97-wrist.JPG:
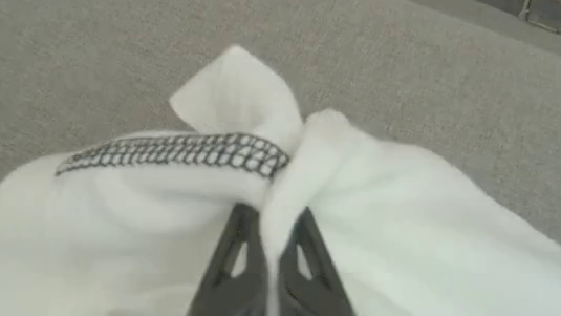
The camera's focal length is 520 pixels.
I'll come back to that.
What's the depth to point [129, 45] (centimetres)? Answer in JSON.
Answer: {"value_cm": 22.7}
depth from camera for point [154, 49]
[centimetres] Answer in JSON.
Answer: {"value_cm": 22.7}
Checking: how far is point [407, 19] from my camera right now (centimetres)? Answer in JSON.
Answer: {"value_cm": 25.6}
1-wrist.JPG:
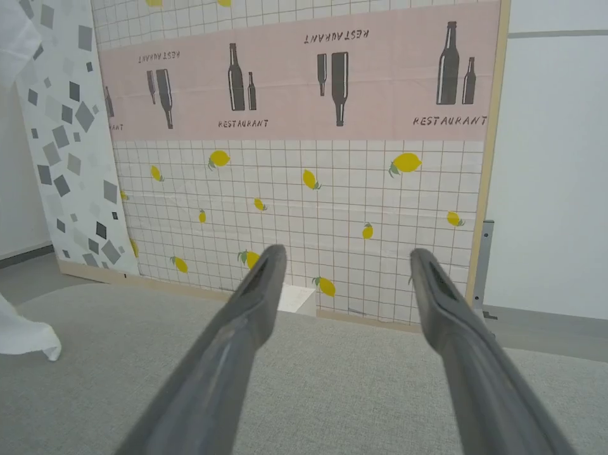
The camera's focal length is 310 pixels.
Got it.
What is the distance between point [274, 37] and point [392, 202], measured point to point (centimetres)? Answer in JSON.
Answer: {"value_cm": 56.7}
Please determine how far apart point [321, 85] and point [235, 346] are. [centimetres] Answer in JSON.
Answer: {"value_cm": 88.4}
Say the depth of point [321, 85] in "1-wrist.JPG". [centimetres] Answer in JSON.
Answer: {"value_cm": 85.0}
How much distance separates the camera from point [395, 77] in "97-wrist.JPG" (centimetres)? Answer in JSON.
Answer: {"value_cm": 23.5}
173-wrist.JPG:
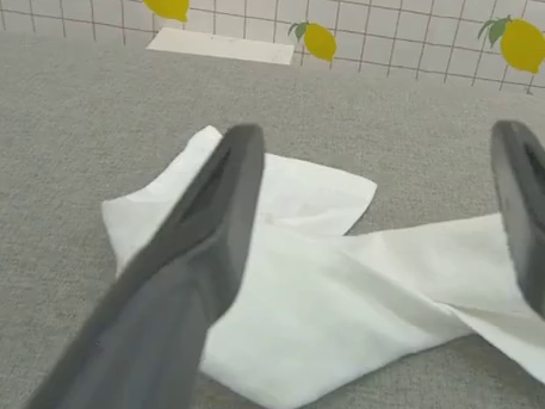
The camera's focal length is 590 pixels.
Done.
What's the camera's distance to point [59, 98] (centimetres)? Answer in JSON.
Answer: {"value_cm": 39.0}
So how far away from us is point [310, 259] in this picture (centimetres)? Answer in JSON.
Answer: {"value_cm": 25.9}
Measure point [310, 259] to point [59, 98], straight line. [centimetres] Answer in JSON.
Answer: {"value_cm": 22.1}
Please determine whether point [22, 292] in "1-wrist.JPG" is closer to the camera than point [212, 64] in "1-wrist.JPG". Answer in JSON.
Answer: {"value": false}
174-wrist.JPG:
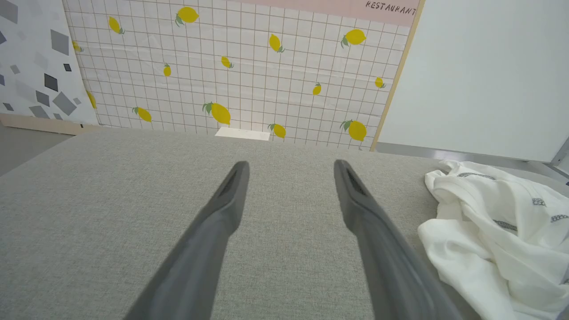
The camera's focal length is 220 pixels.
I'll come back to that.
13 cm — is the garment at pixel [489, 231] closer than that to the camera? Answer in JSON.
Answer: {"value": false}
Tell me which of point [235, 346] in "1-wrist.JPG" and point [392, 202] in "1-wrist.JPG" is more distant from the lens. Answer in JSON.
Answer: {"value": "point [392, 202] in \"1-wrist.JPG\""}
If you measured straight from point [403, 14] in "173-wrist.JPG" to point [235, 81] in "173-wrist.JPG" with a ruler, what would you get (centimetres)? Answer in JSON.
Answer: {"value_cm": 57.5}
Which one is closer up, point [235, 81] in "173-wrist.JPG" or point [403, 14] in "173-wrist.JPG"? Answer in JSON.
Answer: {"value": "point [235, 81] in \"173-wrist.JPG\""}
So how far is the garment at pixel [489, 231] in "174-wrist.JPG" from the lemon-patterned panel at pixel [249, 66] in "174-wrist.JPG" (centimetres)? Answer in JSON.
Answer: {"value_cm": 83.1}
